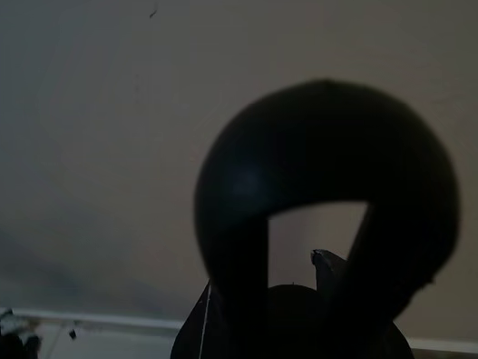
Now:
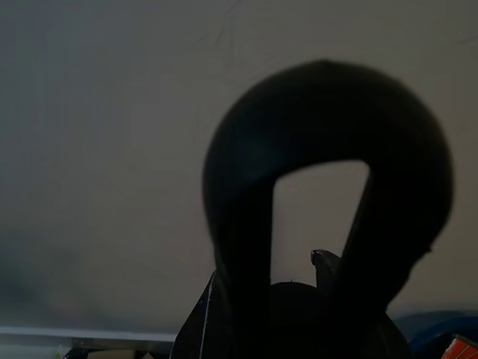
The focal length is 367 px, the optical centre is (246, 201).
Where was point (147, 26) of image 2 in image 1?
out of view
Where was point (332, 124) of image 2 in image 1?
on the gripper
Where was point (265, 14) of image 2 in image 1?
out of view
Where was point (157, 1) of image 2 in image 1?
out of view
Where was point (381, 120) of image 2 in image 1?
on the gripper
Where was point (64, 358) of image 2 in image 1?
hidden
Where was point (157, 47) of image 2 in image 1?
out of view
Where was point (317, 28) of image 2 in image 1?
out of view
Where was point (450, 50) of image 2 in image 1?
out of view
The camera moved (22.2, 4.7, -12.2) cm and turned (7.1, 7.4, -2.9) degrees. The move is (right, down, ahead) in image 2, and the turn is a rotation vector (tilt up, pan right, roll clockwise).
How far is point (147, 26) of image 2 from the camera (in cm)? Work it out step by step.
Match in image 1: out of view, so can't triangulate
Depth by eye: about 28.6 cm
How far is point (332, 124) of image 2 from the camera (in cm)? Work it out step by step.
Match in image 1: it moves with the camera, so can't triangulate
Depth by eye: about 4.0 cm
